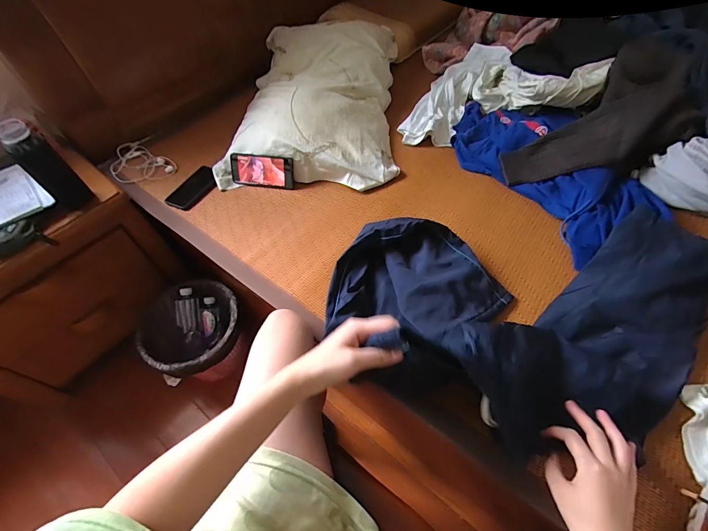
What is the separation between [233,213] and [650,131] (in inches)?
37.82

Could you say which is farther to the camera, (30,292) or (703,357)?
(30,292)

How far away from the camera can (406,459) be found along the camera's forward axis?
2.955 ft

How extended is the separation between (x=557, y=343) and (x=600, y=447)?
0.15 m

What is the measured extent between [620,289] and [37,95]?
4.675 feet

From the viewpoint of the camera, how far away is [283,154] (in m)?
0.87

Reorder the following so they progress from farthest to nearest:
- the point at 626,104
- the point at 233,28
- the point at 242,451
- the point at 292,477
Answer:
the point at 233,28
the point at 626,104
the point at 292,477
the point at 242,451

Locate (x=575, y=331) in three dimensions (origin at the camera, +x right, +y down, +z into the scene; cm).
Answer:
(38.5, 11.5, 60.7)

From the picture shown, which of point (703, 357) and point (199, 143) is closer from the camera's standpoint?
point (703, 357)

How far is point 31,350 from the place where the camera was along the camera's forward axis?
2.886 ft

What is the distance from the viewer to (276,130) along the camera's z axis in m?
0.87

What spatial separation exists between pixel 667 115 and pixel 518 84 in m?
0.33

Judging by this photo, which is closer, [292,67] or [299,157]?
[299,157]

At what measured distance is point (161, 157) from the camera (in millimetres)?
982

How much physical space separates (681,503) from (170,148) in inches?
50.09

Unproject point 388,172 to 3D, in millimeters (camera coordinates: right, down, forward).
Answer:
(86, -233, 877)

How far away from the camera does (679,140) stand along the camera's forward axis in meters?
0.75

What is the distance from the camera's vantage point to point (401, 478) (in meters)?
0.90

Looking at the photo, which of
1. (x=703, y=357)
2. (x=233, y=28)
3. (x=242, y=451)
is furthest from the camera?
(x=233, y=28)

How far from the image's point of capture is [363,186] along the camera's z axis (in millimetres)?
866

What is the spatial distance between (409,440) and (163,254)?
34.04 inches

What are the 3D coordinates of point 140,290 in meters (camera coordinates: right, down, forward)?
(-0.625, 0.072, 1.022)

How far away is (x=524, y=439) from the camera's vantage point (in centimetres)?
45.2
